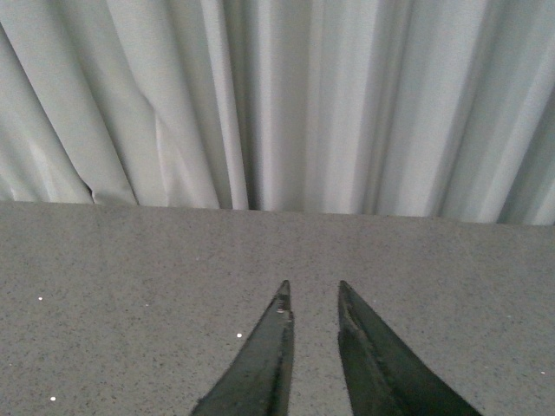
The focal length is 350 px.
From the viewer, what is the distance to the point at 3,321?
0.42 meters

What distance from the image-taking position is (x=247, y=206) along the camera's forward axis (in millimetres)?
643

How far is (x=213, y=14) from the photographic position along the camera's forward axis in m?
0.45

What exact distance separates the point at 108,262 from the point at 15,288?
12.0 cm

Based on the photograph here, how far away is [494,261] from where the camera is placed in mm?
510

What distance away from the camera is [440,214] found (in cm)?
65.4

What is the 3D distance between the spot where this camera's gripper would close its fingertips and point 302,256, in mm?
424

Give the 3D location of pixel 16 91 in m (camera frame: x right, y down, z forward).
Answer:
(-0.397, -0.184, 0.519)

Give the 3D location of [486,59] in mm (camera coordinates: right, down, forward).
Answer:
(304, -223, 498)

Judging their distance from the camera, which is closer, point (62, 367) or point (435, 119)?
point (62, 367)

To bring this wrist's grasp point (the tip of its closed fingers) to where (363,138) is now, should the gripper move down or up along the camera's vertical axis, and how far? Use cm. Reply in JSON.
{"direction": "up", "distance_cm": 14.1}

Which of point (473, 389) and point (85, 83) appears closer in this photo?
point (473, 389)

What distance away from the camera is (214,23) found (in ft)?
1.49

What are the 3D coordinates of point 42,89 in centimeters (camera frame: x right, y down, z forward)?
(-34.1, -17.8, 49.5)

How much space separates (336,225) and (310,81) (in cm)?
24.0

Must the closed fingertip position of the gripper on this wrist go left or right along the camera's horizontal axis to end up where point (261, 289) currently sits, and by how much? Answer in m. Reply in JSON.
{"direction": "left", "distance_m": 0.030}

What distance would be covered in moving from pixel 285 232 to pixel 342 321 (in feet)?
1.61

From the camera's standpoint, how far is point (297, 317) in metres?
0.42

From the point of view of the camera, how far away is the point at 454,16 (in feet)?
1.48

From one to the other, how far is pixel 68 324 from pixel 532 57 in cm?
69.8

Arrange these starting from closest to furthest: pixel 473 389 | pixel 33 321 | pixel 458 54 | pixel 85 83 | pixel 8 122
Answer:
1. pixel 473 389
2. pixel 33 321
3. pixel 458 54
4. pixel 85 83
5. pixel 8 122

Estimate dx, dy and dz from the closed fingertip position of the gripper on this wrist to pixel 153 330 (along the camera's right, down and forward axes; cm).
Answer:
(-15.5, 11.8, 30.5)

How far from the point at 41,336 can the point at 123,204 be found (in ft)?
0.97

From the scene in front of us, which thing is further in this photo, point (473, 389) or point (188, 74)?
point (188, 74)

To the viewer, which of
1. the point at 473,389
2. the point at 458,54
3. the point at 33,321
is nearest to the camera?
the point at 473,389

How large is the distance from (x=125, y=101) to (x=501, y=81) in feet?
1.89

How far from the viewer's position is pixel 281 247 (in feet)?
1.77
